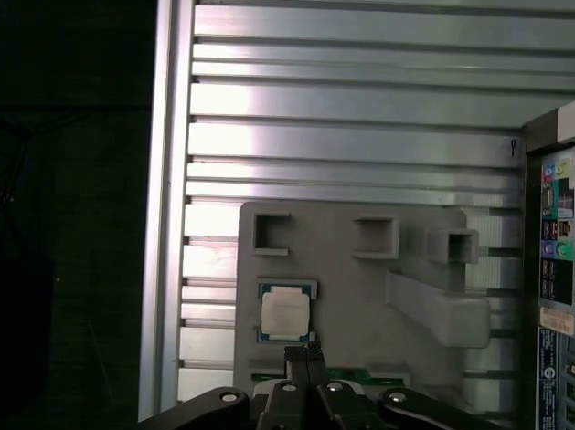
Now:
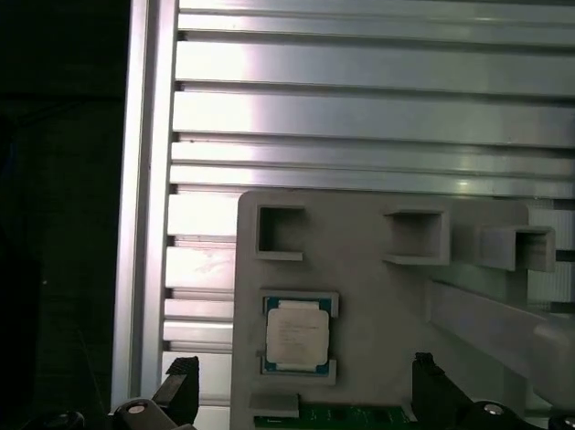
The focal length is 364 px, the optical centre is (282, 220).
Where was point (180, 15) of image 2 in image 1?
[194, 63]
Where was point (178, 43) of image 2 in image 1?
[192, 85]
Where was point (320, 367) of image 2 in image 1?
[302, 337]
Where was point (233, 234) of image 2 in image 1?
[235, 235]
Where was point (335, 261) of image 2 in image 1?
[315, 256]
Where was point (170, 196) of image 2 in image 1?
[186, 206]
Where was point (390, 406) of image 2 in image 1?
[358, 369]
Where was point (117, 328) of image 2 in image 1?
[145, 308]
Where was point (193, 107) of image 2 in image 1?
[205, 135]
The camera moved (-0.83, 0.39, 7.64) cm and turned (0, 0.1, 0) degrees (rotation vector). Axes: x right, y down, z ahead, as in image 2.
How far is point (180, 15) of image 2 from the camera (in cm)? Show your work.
Match in image 1: (194, 63)
Lens distortion: small
Without the rotation = (194, 63) rotated by (0, -0.1, 0) degrees = (193, 63)
Disparity in y = 63 - 15 = 48 px
Pixels from centre = 63 - 220 = -157 px
Depth = (focal length · move down - pixels from centre · move ahead) / disparity = (364 · 0.39 - (-157) · 7.64) / 48 = (141.96 - (-1199.48)) / 48 = 1341.44 / 48 = 27.9 cm
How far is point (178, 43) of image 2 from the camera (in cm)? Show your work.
Match in image 1: (192, 85)
Lens distortion: small
Without the rotation = (192, 85) rotated by (0, -0.1, 0) degrees = (191, 85)
Disparity in y = 85 - 43 = 42 px
Pixels from centre = 85 - 220 = -135 px
Depth = (focal length · move down - pixels from centre · move ahead) / disparity = (364 · 0.39 - (-135) · 7.64) / 42 = (141.96 - (-1031.4)) / 42 = 1173.36 / 42 = 27.9 cm
